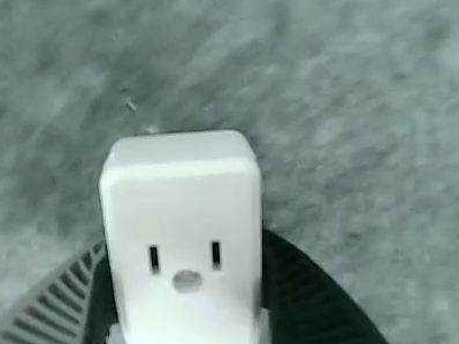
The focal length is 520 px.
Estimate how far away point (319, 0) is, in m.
0.10
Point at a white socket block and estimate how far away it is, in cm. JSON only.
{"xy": [180, 193], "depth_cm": 9.9}
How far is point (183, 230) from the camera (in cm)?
10.3
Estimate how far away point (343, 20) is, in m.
0.10
